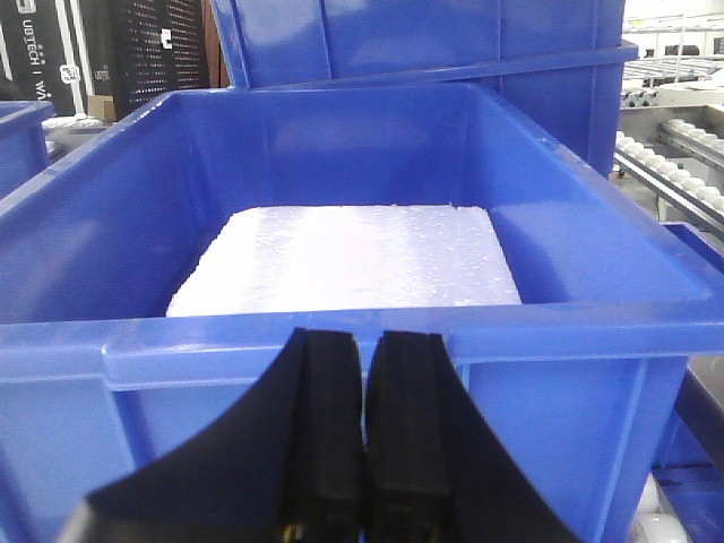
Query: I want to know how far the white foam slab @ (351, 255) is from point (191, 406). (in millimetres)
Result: 245 millimetres
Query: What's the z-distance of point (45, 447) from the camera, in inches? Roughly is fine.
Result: 9 inches
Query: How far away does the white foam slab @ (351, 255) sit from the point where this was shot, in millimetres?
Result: 449 millimetres
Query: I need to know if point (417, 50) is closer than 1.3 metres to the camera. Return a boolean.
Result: true
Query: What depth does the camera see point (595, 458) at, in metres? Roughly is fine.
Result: 0.24 metres
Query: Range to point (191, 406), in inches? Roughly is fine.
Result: 9 inches
